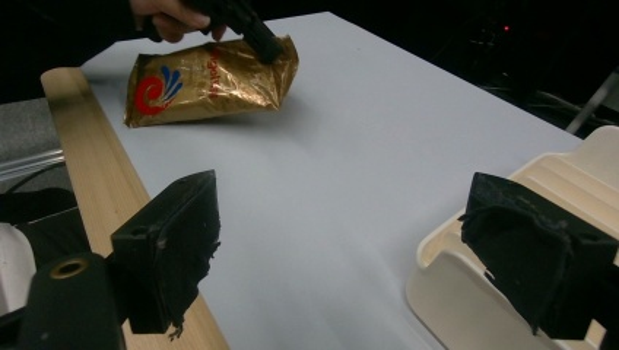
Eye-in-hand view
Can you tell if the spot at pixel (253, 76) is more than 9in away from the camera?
Yes.
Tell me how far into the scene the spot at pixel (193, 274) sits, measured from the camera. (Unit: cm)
In this image, the depth of the spot at pixel (193, 274) is roughly 7.7cm.
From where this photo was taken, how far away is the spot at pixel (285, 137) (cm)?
From the viewpoint of this photo, the spot at pixel (285, 137) is 36.5cm away.
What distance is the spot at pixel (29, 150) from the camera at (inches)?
Looking through the camera, the spot at pixel (29, 150) is about 45.0in away.
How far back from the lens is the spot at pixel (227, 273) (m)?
The range from the camera to the spot at pixel (227, 273) is 0.240m.
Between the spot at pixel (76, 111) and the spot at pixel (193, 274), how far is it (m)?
In the real scene, the spot at pixel (193, 274) and the spot at pixel (76, 111) are separated by 0.410m, point to point.
